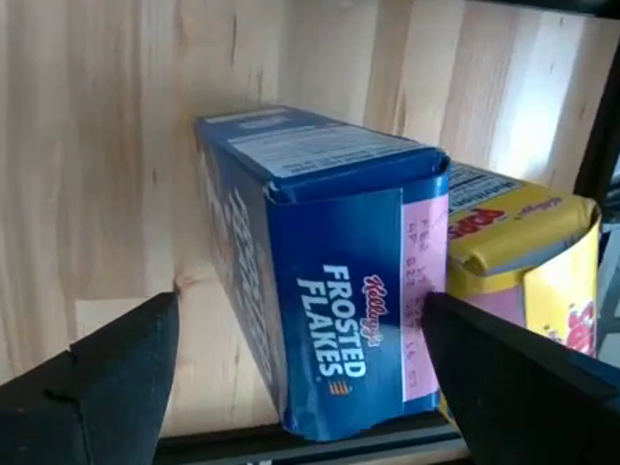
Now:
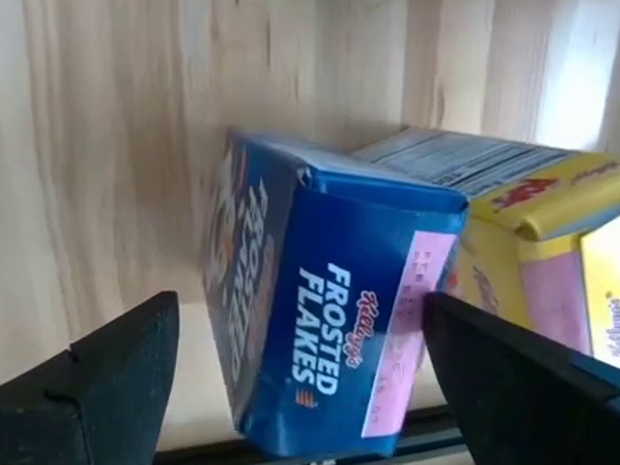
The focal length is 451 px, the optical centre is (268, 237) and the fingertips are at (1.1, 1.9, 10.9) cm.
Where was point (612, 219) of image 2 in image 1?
[552, 257]
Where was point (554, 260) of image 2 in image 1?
[498, 294]
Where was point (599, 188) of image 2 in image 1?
[542, 225]
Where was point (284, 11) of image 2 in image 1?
[251, 7]
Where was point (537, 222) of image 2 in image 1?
[484, 256]
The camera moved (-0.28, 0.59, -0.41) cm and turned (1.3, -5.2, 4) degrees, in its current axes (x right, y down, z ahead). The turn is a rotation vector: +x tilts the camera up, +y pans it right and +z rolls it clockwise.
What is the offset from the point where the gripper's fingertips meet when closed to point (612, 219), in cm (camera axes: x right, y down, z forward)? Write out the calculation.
In image 1: (552, 257)
Lens distortion: small
Corrected for the turn = (552, 257) rotated by (-1.3, 5.2, -4) degrees = (614, 246)
Shift in y = 246 - 219 = 27 px
Pixels from centre = 246 - 237 = 9 px
Depth = (focal length * move down - pixels from centre * move ahead) / shift = (451 * 0.59 - 9 * (-0.41)) / 27 = (266.09 - (-3.69)) / 27 = 269.78 / 27 = 10.0 cm
Right of the camera = (x - centre x) * depth / focal length = (612 - 268) * 10.0 / 451 = 7.6 cm
Down from the camera = (y - centre y) * depth / focal length = (219 - 237) * 10.0 / 451 = -0.4 cm
Offset = (right, down, depth) - fingertips = (7.6, -0.4, 10.0) - (1.1, 1.9, 10.9) = (6.5, -2.3, -0.9) cm
If I closed now, would that point be between the fingertips? no
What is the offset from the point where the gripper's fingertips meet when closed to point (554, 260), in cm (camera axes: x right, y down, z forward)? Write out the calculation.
In image 1: (498, 294)
Lens distortion: small
Corrected for the turn = (498, 294) rotated by (-1.3, 5.2, -4) degrees = (557, 289)
Shift in y = 289 - 260 = 29 px
Pixels from centre = 289 - 237 = 52 px
Depth = (focal length * move down - pixels from centre * move ahead) / shift = (451 * 0.59 - 52 * (-0.41)) / 29 = (266.09 - (-21.32)) / 29 = 287.41 / 29 = 9.9 cm
Right of the camera = (x - centre x) * depth / focal length = (554 - 268) * 9.9 / 451 = 6.3 cm
Down from the camera = (y - centre y) * depth / focal length = (260 - 237) * 9.9 / 451 = 0.5 cm
Offset = (right, down, depth) - fingertips = (6.3, 0.5, 9.9) - (1.1, 1.9, 10.9) = (5.2, -1.4, -1.0) cm
If I closed now, would that point be between the fingertips? no
